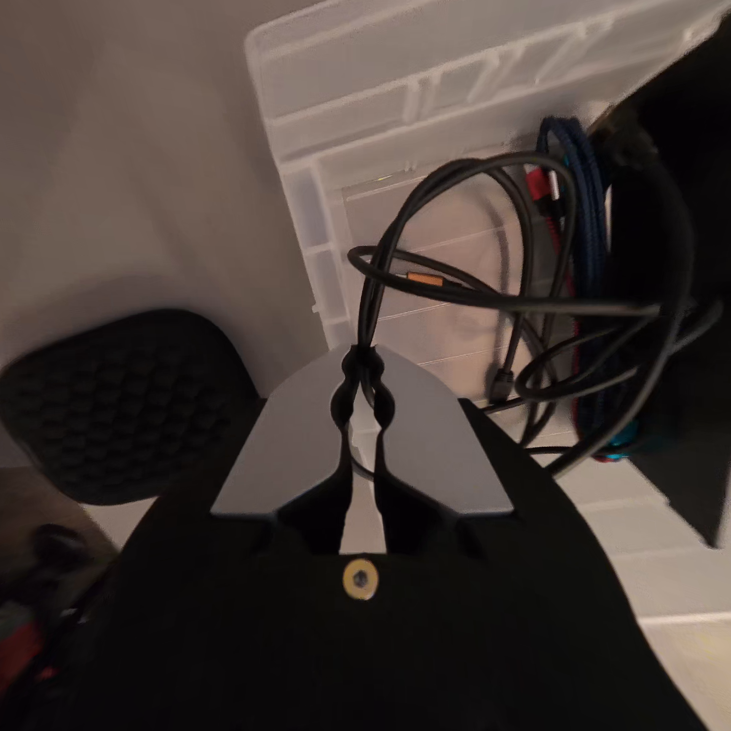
The loose plug located at (502, 382) lies at roughly 0.19 metres from the camera.
The pale worktop located at (138, 158) has a depth from the camera of 0.17 metres.
From where the picture was taken, point (148, 143) is about 0.17 metres away.
Point (406, 334) is at a depth of 0.19 metres.
